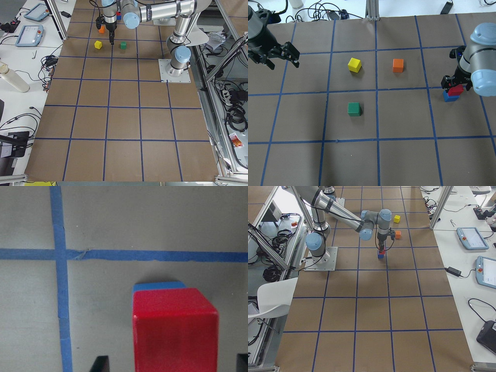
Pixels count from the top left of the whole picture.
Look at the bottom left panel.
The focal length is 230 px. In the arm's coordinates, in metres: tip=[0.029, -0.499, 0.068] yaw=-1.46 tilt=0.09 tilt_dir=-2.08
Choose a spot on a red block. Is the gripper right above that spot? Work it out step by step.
Red block: pixel (174, 338)
Where the gripper would land: (171, 361)
Offset right in the picture: about -0.001 m
Offset up in the picture: about 0.025 m
Picture right, in the arm's axes = (cos(yaw), sin(yaw)) = (cos(-1.46), sin(-1.46)) = (0.111, -0.994)
Picture up, in the arm's axes = (-sin(yaw), cos(yaw)) = (0.994, 0.111)
Move = offset right * picture right + offset up * picture up = -0.001 * (0.111, -0.994) + 0.025 * (0.994, 0.111) = (0.025, 0.004) m
Target = tip + move = (0.029, -0.499) + (0.025, 0.004) = (0.054, -0.495) m
Length of the move = sqrt(0.025^2 + 0.004^2) = 0.025 m
Lined up (within 0.02 m)? 0.025 >= 0.02, so no
